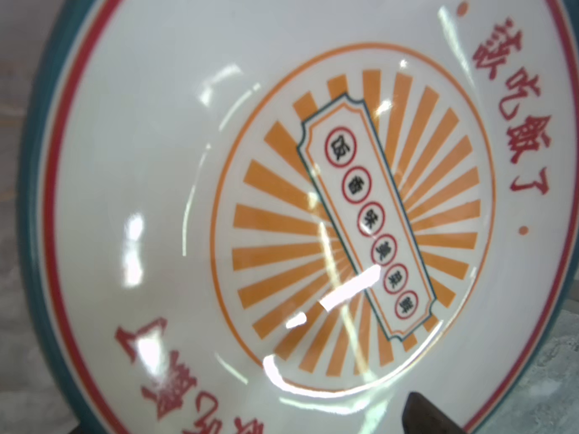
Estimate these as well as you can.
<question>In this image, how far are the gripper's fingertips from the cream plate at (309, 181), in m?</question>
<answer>approx. 0.07 m</answer>
